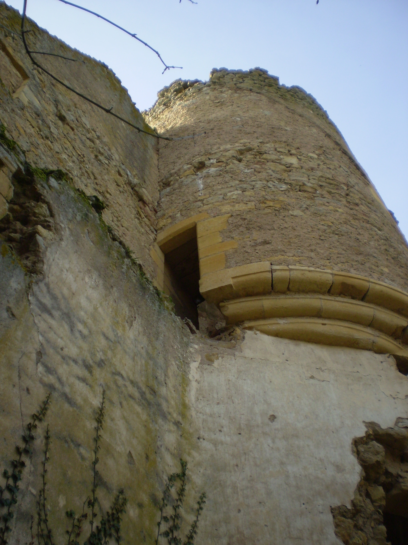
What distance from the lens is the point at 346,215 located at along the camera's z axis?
185 inches

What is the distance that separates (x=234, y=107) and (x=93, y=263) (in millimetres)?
4618

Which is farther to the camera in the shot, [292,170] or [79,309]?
[292,170]

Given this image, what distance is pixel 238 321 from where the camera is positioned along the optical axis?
3.76 meters

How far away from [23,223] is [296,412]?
204cm

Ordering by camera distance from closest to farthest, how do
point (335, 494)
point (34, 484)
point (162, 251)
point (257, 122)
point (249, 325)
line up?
point (34, 484) < point (335, 494) < point (249, 325) < point (162, 251) < point (257, 122)

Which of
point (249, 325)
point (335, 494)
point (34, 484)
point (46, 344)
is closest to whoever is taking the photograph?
point (34, 484)

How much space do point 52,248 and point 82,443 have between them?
35.0 inches

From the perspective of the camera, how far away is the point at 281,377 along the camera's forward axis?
3.24m

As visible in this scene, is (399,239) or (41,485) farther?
(399,239)

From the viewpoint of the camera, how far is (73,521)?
1656 millimetres

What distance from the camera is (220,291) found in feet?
12.7

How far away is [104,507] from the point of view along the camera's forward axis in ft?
6.06

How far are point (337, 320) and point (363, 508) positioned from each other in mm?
1475

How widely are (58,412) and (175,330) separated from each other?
1452 millimetres

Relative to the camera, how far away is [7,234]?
205 cm

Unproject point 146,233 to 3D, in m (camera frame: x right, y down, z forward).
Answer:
(-0.59, -0.40, 4.75)

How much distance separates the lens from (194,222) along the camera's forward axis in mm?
4734

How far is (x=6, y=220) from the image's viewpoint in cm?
207

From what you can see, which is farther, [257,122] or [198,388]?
[257,122]

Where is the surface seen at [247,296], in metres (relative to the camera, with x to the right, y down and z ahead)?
(0.36, 0.20, 3.83)

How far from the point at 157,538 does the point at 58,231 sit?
148cm

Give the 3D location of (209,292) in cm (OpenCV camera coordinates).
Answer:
(4, 17, 391)
